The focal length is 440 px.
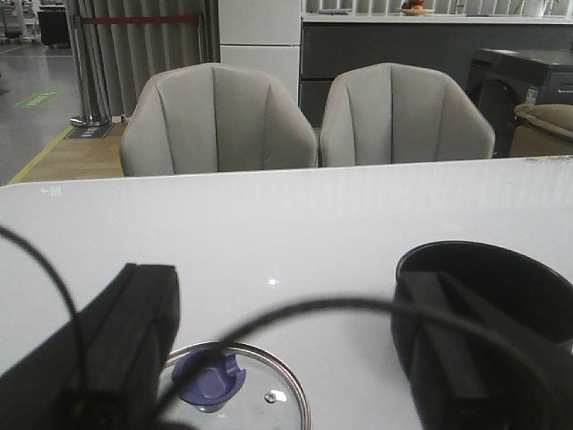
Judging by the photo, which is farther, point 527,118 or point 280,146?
point 527,118

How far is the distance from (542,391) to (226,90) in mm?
1108

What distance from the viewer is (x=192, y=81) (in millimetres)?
1107

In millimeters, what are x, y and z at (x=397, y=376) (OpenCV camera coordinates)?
(109, 178, 440)

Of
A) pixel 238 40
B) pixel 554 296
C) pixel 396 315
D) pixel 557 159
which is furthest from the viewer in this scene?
pixel 238 40

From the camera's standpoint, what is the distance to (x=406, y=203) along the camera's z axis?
79.6 cm

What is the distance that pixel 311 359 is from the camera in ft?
1.505

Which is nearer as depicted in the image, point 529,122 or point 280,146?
point 280,146

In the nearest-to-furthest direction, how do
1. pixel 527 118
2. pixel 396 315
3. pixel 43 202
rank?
pixel 396 315 → pixel 43 202 → pixel 527 118

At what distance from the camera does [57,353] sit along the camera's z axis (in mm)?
100

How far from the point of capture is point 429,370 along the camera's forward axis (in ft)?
0.366

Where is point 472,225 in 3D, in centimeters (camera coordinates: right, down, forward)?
(30.3, 4.7, 72.7)

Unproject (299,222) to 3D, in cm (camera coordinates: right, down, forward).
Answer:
(2.1, 4.3, 72.3)

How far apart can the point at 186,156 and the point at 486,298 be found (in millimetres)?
805

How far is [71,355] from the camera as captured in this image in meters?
0.100

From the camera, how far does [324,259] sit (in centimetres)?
62.8

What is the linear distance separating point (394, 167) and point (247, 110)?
0.410 meters

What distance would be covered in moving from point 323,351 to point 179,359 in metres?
0.148

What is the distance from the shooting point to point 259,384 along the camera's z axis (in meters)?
0.429

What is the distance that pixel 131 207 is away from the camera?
0.755 metres

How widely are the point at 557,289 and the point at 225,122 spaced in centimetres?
87.0

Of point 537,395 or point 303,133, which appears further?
point 303,133

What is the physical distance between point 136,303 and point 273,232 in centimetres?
57.4
